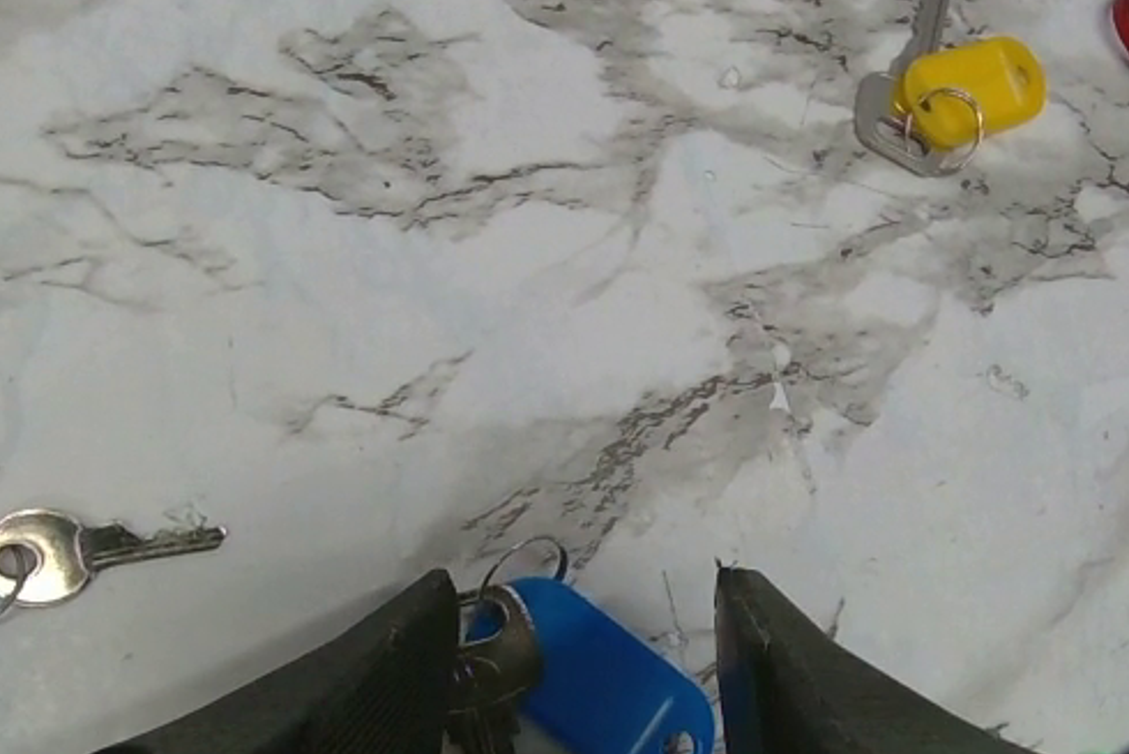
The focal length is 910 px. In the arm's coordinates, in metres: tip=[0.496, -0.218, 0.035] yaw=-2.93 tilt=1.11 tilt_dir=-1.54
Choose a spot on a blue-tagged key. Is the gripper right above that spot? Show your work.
Blue-tagged key: at (614, 702)
Where the gripper would land: (566, 595)
Error right in the image: about 0.009 m
Error up in the image: about -0.018 m
Image right, in the arm's axes = (cos(yaw), sin(yaw)) = (cos(-2.93), sin(-2.93)) = (-0.978, -0.210)
Image up, in the arm's axes = (-sin(yaw), cos(yaw)) = (0.210, -0.978)
Move = error right * image right + error up * image up = 0.009 * (-0.978, -0.210) + (-0.018) * (0.210, -0.978) = (-0.013, 0.016) m
Goal = tip + move = (0.496, -0.218) + (-0.013, 0.016) = (0.483, -0.202) m
Distance to move = sqrt((-0.013)^2 + 0.016^2) = 0.021 m
Lined up (within 0.02 m)? 0.021 >= 0.02, so no
